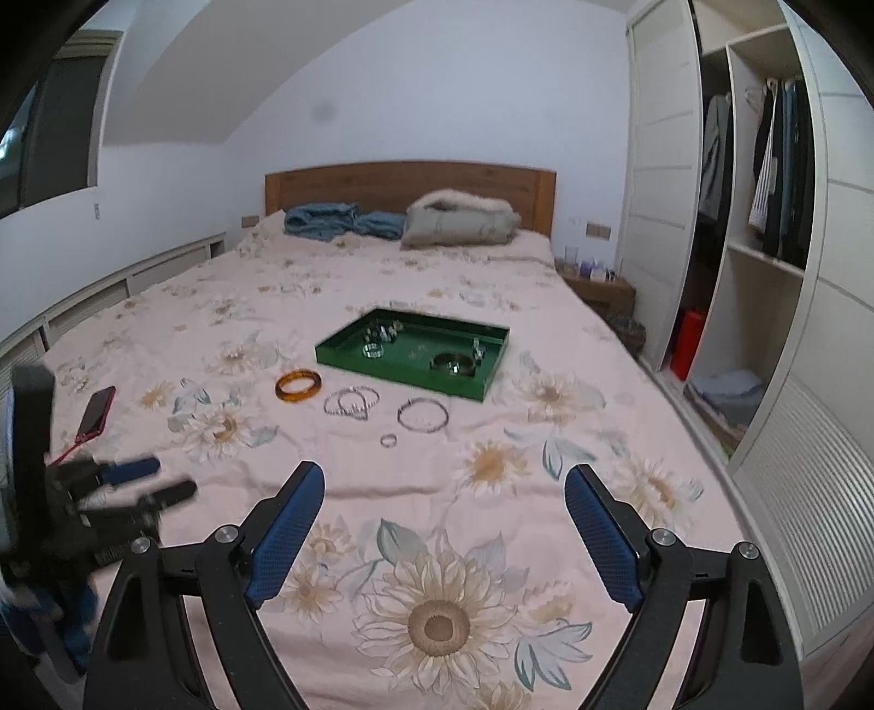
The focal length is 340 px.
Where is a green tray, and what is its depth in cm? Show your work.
Location: (423, 346)
Opposite edges: (336, 332), (497, 365)
Size in the image = √((497 − 336)² + (365 − 332)²) = 164 px
Real size ≈ 30.8 cm
Distance = focal length × real size ÷ size in the image = 340 × 30.8 ÷ 164 = 63.9 cm
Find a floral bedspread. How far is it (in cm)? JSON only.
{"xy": [444, 580], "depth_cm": 25.0}
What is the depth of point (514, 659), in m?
0.185
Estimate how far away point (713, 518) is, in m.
0.274
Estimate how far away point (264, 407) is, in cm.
43.9
